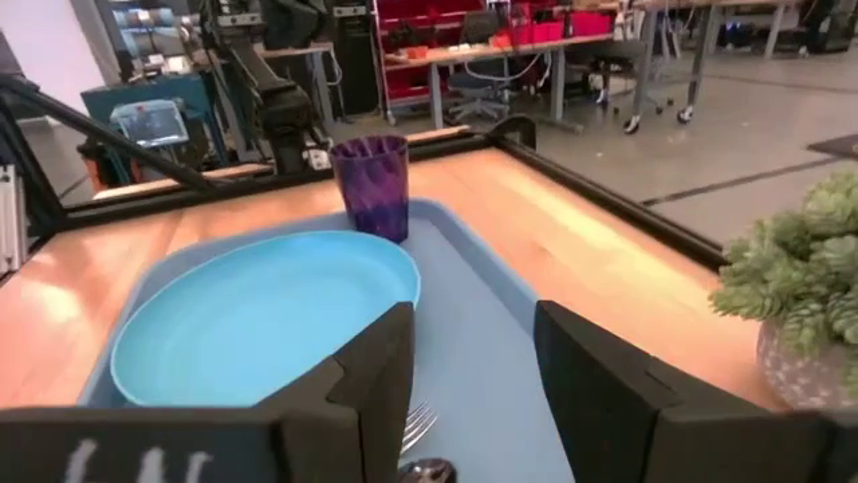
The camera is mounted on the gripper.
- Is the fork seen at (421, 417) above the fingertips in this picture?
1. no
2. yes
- 1
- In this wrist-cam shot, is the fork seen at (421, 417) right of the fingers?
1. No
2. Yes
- 1
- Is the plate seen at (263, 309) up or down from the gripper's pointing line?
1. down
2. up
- 1
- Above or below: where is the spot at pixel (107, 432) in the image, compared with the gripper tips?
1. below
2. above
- 1
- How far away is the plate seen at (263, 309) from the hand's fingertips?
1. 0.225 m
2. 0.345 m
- 2
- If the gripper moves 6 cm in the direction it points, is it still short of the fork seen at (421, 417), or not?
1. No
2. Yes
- 2
